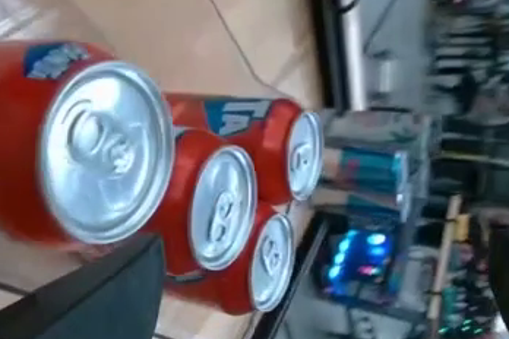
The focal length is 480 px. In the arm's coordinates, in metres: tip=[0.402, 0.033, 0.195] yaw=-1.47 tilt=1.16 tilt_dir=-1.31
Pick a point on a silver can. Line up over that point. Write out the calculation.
Silver can: at (107, 132)
Spot straight below the gripper: (75, 218)
Offset right in the picture ≈ 0.014 m
Offset up in the picture ≈ 0.024 m
Picture right, in the arm's axes = (cos(yaw), sin(yaw)) = (cos(-1.47), sin(-1.47)) = (0.101, -0.995)
Picture up, in the arm's axes = (-sin(yaw), cos(yaw)) = (0.995, 0.101)
Move = offset right × picture right + offset up × picture up = 0.014 × (0.101, -0.995) + 0.024 × (0.995, 0.101) = (0.025, -0.012) m
Target = tip + move = (0.402, 0.033) + (0.025, -0.012) = (0.427, 0.021) m
Length of the move = √(0.025² + (-0.012)²) = 0.028 m
Lined up before moving (within 0.02 m)? 0.028 ≥ 0.02, so no
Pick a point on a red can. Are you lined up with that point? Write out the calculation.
Red can: at (230, 287)
Spot straight below the gripper: (75, 218)
Offset right in the picture ≈ 0.106 m
Offset up in the picture ≈ -0.068 m
Picture right, in the arm's axes = (cos(yaw), sin(yaw)) = (cos(-1.47), sin(-1.47)) = (0.101, -0.995)
Picture up, in the arm's axes = (-sin(yaw), cos(yaw)) = (0.995, 0.101)
Move = offset right × picture right + offset up × picture up = 0.106 × (0.101, -0.995) + (-0.068) × (0.995, 0.101) = (-0.057, -0.112) m
Target = tip + move = (0.402, 0.033) + (-0.057, -0.112) = (0.345, -0.079) m
Length of the move = √((-0.057)² + (-0.112)²) = 0.126 m
Lined up (within 0.02 m)? 0.126 ≥ 0.02, so no
